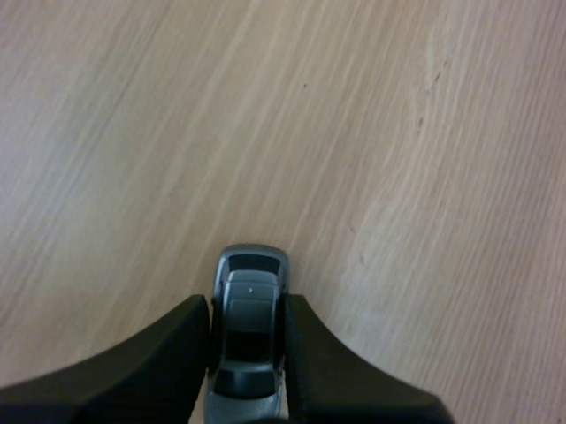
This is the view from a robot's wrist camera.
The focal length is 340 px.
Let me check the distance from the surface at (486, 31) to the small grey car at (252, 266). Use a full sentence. The 3D distance between the surface at (486, 31) and the small grey car at (252, 266) comes to 5.3 in.
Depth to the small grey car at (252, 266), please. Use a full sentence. Relative to the camera, the small grey car at (252, 266) sits at a depth of 4.2 in.
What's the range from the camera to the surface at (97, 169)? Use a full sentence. The picture puts the surface at (97, 169) at a depth of 4.5 in.
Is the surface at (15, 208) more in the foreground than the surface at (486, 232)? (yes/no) yes
